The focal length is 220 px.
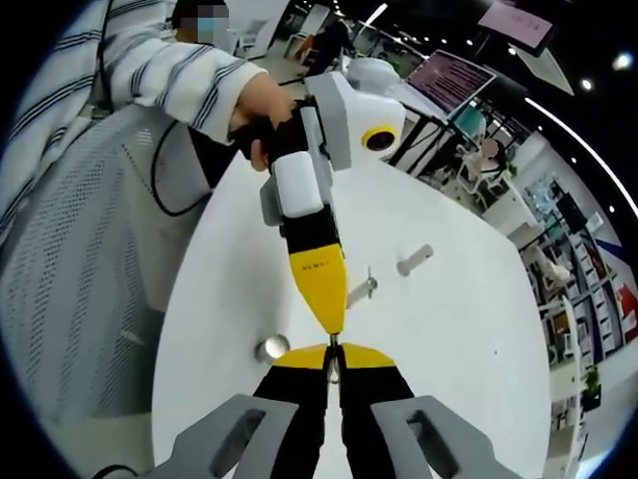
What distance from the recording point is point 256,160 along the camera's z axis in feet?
0.543

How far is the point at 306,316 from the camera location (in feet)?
0.789

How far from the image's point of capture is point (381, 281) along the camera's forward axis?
311 millimetres

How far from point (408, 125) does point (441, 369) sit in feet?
6.929

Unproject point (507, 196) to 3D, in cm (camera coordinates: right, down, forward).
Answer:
(286.5, -70.2, 241.6)

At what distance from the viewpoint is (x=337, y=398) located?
0.635 ft

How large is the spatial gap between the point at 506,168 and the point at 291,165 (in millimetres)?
2441

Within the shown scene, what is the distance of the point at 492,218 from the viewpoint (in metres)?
2.653

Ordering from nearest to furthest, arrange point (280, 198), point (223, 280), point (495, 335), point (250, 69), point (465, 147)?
1. point (280, 198)
2. point (250, 69)
3. point (223, 280)
4. point (495, 335)
5. point (465, 147)

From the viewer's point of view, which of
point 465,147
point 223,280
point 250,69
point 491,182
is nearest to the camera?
point 250,69

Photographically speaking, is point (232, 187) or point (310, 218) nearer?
point (310, 218)

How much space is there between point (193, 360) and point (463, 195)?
12.148 feet

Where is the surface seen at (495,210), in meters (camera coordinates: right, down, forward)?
(2.745, -0.481, 2.610)

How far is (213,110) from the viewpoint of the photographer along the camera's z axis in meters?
0.153

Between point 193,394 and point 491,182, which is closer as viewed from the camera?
point 193,394

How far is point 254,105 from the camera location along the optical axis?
0.151 meters

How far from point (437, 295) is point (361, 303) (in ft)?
0.550

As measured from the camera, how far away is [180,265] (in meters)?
0.215

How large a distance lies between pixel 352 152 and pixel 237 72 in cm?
12.3

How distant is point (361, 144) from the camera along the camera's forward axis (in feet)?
0.491

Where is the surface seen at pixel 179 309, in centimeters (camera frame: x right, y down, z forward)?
(-14.6, 7.1, 18.7)

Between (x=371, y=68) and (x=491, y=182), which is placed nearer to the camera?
(x=371, y=68)

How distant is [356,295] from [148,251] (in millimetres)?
245
